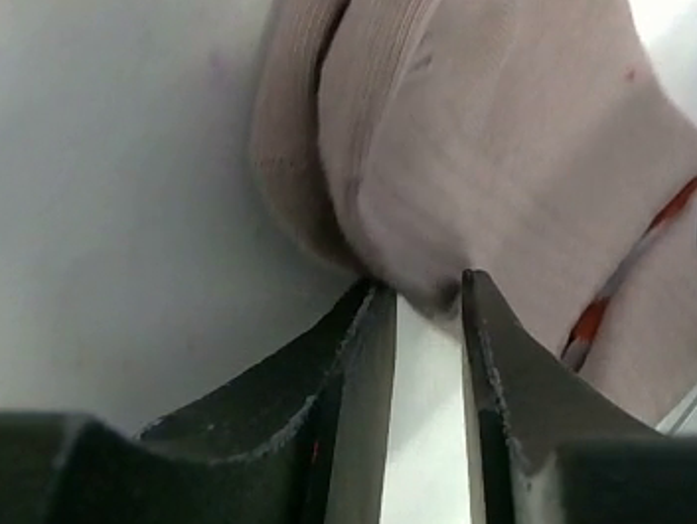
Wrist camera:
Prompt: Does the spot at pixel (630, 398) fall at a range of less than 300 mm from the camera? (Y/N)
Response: Y.

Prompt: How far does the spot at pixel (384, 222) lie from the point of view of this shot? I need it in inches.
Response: About 5.3 in.

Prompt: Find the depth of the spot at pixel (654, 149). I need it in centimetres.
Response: About 18.6 cm.

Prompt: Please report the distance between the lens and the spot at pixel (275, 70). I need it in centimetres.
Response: About 11.9 cm.

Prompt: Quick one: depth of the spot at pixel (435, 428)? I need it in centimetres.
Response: About 18.6 cm.

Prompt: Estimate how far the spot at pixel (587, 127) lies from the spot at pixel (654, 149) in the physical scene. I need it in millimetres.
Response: About 31 mm.

